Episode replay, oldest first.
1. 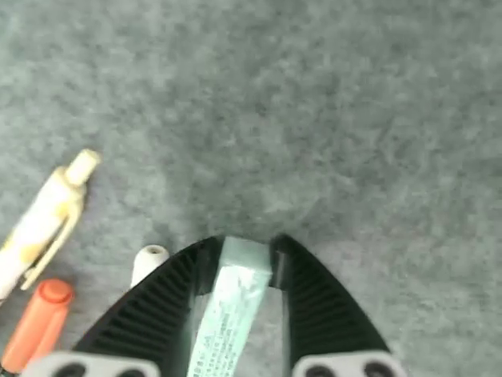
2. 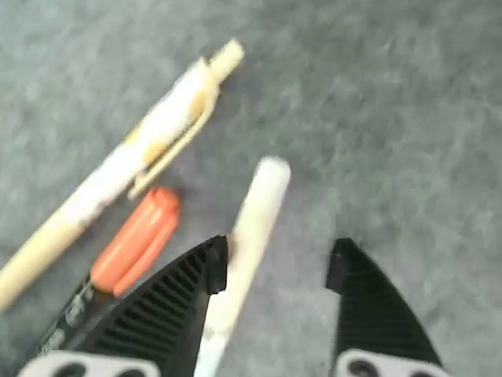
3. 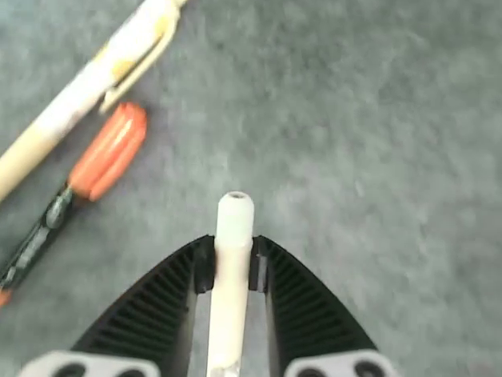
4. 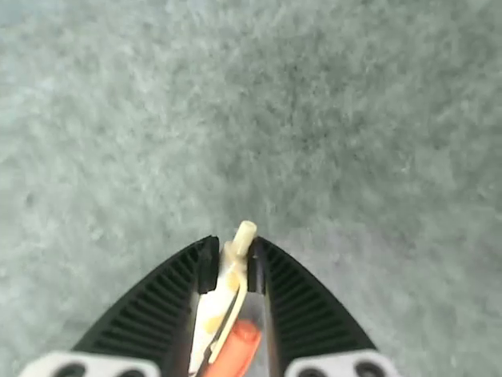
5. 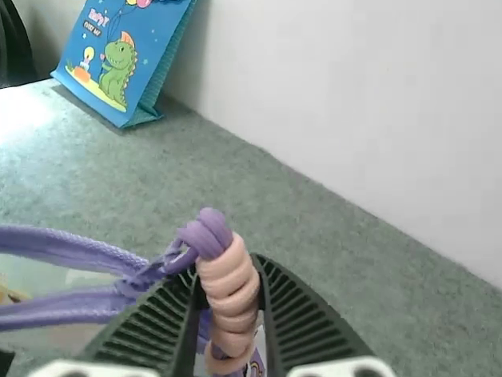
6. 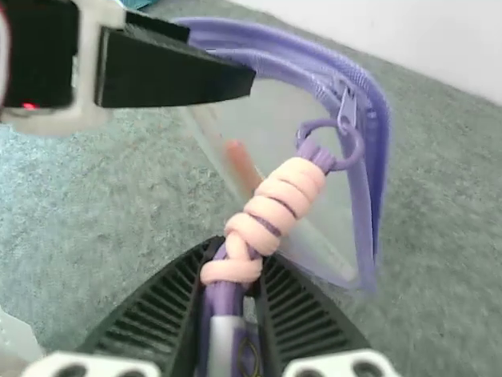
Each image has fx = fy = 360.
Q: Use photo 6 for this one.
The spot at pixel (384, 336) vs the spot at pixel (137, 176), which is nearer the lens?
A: the spot at pixel (384, 336)
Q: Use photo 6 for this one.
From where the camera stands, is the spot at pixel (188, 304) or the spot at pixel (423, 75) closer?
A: the spot at pixel (188, 304)
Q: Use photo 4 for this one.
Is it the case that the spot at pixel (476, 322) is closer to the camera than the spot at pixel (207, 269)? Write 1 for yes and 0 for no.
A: 0
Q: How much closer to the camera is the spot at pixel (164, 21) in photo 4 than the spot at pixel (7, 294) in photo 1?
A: 2.7 cm
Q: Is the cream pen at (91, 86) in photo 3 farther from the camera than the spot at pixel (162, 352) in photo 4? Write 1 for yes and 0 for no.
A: 1
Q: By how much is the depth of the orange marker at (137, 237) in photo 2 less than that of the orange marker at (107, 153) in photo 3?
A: 2.0 cm
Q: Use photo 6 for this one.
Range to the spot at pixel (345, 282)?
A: 32.1 cm
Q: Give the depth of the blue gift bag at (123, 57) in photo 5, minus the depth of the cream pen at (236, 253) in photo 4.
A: 41.6 cm
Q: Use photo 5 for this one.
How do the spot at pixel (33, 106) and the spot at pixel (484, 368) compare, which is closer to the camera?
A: the spot at pixel (484, 368)
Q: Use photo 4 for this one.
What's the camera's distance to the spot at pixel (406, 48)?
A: 12.0 cm
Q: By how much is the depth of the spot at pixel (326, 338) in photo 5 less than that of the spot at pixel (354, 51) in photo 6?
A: 42.0 cm
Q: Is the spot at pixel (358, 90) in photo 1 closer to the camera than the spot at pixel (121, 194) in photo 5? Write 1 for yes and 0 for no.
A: 1
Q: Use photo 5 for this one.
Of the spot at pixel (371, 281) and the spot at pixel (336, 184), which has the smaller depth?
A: the spot at pixel (371, 281)
